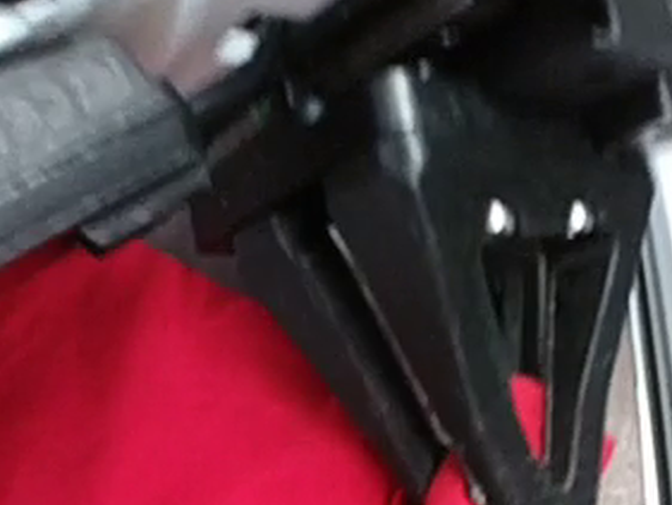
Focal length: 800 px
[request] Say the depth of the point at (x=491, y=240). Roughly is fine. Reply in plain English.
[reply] The point at (x=491, y=240) sits 0.12 m from the camera.
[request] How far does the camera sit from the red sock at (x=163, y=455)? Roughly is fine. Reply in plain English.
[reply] The depth of the red sock at (x=163, y=455) is 0.16 m.
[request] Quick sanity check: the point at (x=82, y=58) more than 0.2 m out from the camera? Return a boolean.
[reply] false
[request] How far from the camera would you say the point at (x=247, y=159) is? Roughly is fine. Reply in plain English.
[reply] Looking through the camera, the point at (x=247, y=159) is about 0.15 m away.
